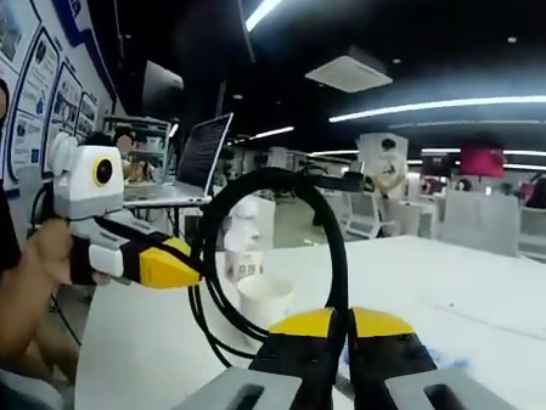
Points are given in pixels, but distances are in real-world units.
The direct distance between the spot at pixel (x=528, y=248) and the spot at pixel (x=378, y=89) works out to 337 centimetres.
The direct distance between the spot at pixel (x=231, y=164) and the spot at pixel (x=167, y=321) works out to 546 centimetres.
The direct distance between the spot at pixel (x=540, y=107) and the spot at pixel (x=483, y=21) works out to 276 centimetres.
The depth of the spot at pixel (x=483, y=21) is 141 centimetres.
